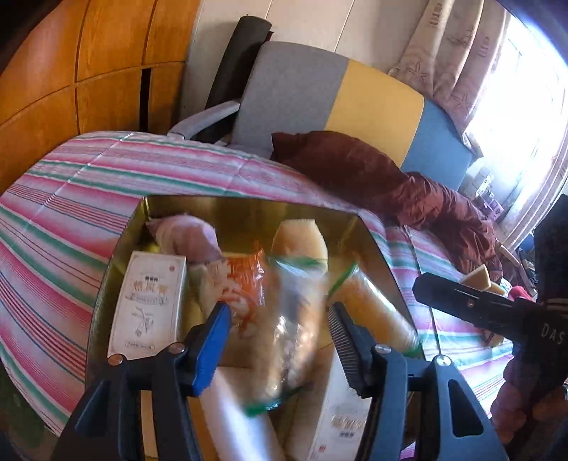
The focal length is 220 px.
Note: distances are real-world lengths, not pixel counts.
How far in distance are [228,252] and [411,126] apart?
94.8 centimetres

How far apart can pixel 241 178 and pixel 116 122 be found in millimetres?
818

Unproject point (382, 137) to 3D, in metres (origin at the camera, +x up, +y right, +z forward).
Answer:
(0.469, 0.440, 0.769)

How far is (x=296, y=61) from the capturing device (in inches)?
26.06

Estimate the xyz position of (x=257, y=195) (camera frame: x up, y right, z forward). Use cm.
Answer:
(8.4, -3.4, 34.0)

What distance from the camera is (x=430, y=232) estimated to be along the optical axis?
441mm

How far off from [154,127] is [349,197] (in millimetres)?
1100

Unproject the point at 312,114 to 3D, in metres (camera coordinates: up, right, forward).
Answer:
(0.554, 0.137, 0.775)

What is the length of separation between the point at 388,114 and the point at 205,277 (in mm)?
954

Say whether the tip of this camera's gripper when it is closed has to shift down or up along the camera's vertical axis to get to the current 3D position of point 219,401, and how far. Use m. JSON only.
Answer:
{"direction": "down", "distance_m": 0.058}

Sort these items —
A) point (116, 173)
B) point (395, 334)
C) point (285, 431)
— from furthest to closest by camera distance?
1. point (116, 173)
2. point (395, 334)
3. point (285, 431)

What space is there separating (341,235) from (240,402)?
0.248m

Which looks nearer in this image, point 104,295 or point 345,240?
point 104,295

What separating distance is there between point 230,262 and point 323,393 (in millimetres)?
123

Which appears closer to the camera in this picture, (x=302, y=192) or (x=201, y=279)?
(x=201, y=279)

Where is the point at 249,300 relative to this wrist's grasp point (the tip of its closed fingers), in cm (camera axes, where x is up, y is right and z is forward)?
(-0.3, -2.1, 2.2)

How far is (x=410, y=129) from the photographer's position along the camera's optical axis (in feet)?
2.371

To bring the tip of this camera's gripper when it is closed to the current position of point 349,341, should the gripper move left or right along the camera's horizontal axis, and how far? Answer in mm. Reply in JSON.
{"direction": "right", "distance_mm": 30}

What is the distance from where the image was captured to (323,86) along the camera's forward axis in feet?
2.311

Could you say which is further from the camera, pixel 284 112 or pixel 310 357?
pixel 284 112

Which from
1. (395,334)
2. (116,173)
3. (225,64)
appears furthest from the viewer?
(225,64)

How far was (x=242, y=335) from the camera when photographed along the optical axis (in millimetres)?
145

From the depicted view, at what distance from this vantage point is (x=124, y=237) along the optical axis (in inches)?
6.72

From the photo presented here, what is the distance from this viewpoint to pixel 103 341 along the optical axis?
0.114 metres

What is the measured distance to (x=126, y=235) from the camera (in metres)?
0.174

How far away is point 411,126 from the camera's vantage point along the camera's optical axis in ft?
2.342

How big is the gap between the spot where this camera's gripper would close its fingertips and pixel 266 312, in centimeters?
2.2
